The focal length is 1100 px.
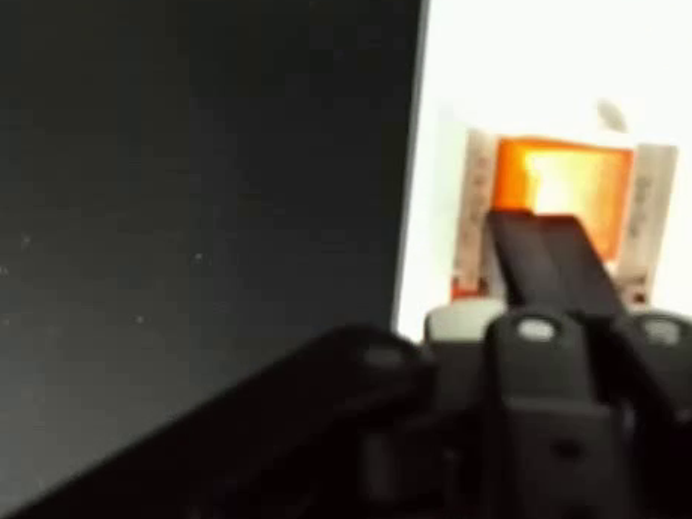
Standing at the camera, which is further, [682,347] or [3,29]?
[3,29]

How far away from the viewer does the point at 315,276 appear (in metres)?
0.23

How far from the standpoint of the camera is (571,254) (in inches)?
5.99

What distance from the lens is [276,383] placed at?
0.382 ft

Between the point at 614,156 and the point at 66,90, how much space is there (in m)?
0.11

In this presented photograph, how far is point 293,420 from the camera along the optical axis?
0.360ft

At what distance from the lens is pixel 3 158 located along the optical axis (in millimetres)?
224

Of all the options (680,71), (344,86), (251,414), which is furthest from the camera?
(344,86)

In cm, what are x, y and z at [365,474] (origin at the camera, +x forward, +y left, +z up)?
(12.3, -0.2, -2.3)

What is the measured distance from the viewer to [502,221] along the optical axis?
163 millimetres

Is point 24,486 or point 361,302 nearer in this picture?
point 361,302

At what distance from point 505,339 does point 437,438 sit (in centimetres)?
1.4

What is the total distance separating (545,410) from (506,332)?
0.02 m

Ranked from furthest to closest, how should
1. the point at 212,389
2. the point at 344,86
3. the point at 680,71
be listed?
the point at 212,389 → the point at 344,86 → the point at 680,71

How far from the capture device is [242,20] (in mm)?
208

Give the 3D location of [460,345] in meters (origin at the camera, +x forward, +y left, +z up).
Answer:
(0.136, -0.014, -0.010)

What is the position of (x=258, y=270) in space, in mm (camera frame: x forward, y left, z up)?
(229, 18, -2)

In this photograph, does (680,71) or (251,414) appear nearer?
(251,414)

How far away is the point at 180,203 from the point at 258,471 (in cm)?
12.9

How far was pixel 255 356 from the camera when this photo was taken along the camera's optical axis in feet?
0.78

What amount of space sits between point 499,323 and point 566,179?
0.06 metres

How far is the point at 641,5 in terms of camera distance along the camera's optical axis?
16.7 centimetres

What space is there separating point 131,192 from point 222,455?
129mm
